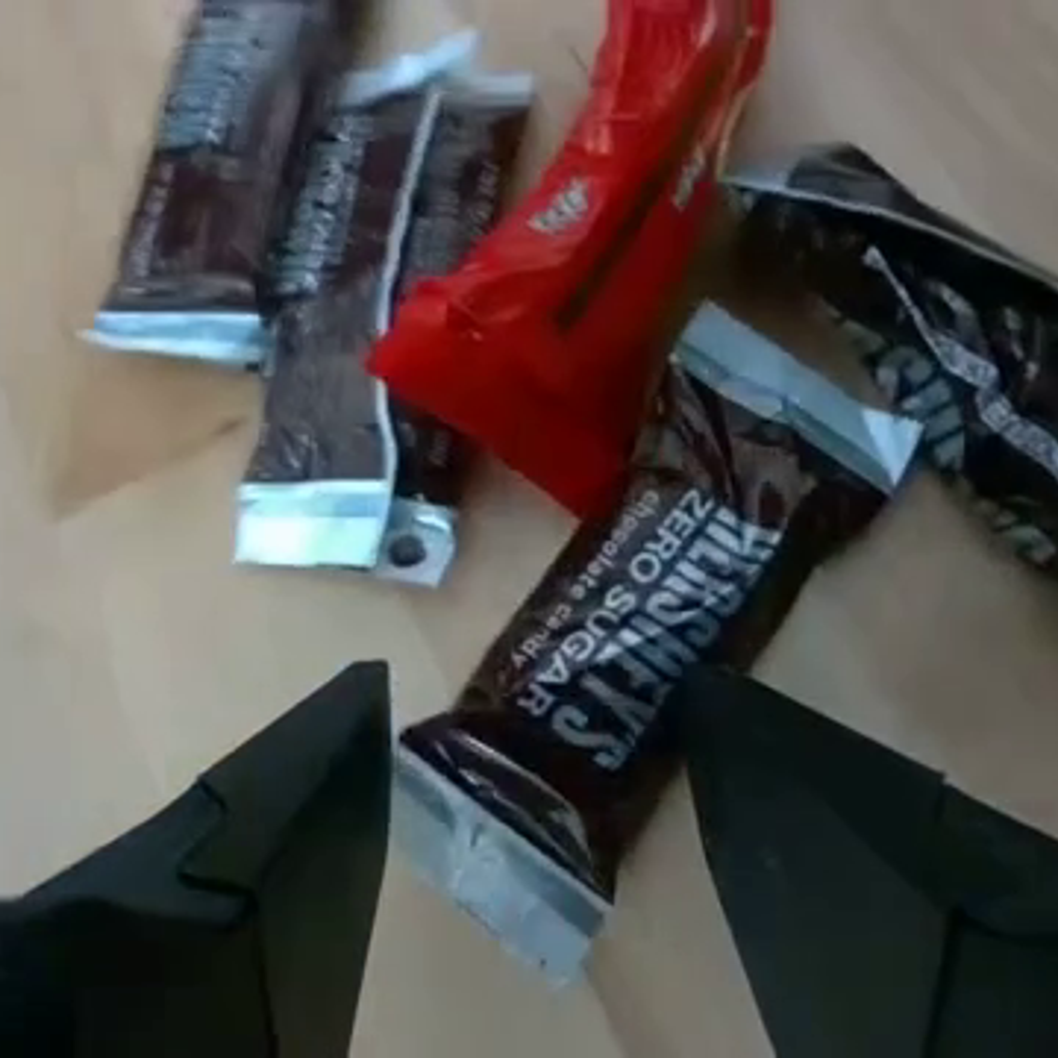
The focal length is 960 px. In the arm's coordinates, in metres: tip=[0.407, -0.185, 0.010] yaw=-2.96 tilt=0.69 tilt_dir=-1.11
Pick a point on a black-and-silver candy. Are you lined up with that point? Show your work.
Black-and-silver candy: at (639, 648)
Spot straight below the gripper: (544, 704)
Error right in the picture: about 0.011 m
Error up in the picture: about 0.006 m
Picture right, in the arm's axes = (cos(yaw), sin(yaw)) = (cos(-2.96), sin(-2.96)) = (-0.984, -0.181)
Picture up, in the arm's axes = (-sin(yaw), cos(yaw)) = (0.181, -0.984)
Move = error right * picture right + error up * picture up = 0.011 * (-0.984, -0.181) + 0.006 * (0.181, -0.984) = (-0.010, -0.008) m
New position = tip + move = (0.407, -0.185) + (-0.010, -0.008) = (0.397, -0.193) m
Length of the move = sqrt((-0.010)^2 + (-0.008)^2) = 0.013 m
Lined up (within 0.02 m)? 0.013 < 0.02, so yes
